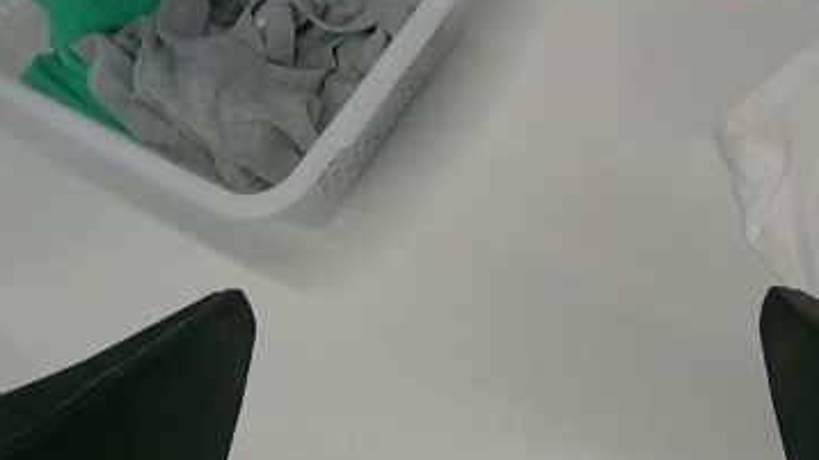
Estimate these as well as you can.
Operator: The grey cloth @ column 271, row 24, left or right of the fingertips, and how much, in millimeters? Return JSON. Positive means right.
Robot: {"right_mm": -136}
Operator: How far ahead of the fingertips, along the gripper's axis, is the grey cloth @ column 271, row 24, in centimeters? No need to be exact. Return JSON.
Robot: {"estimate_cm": 32}
